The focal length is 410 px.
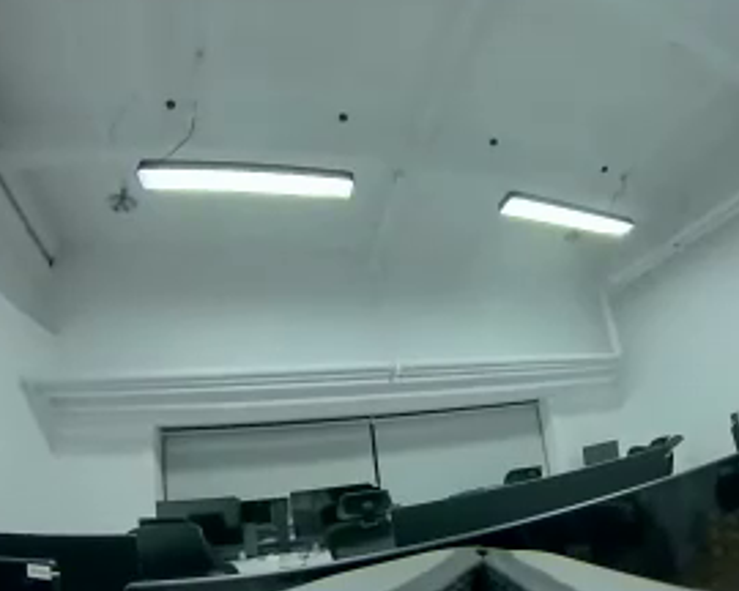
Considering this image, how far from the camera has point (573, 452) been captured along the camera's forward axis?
12.148ft

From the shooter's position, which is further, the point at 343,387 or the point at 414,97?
the point at 343,387

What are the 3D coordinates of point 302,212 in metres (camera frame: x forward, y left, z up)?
(3.427, 0.547, 0.672)

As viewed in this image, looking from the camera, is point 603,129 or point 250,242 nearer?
point 603,129

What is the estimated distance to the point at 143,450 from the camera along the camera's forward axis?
10.257 feet

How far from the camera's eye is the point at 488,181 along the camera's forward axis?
3035 mm

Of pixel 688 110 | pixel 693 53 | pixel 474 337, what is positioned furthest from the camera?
pixel 474 337

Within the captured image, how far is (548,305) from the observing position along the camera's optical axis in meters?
3.948

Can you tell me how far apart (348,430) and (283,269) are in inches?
60.43

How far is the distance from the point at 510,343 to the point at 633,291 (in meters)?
1.574

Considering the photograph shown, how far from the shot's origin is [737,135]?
255.3 centimetres

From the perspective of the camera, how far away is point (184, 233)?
3.535 metres

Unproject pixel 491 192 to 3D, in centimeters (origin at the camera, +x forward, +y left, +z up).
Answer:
(326.3, -96.3, 86.4)

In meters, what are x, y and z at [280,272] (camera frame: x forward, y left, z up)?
(3.665, 0.766, 0.204)

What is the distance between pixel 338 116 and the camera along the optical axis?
2.674 meters

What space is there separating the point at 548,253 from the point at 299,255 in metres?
2.513

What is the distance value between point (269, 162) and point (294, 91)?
539 mm

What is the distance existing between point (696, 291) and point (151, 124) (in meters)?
4.532

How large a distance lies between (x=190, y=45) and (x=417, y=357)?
108.83 inches

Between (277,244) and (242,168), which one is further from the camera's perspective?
(277,244)

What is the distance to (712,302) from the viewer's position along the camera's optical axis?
2860mm

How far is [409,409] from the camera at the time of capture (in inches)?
148.63

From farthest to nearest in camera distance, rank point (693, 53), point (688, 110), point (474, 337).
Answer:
1. point (474, 337)
2. point (688, 110)
3. point (693, 53)
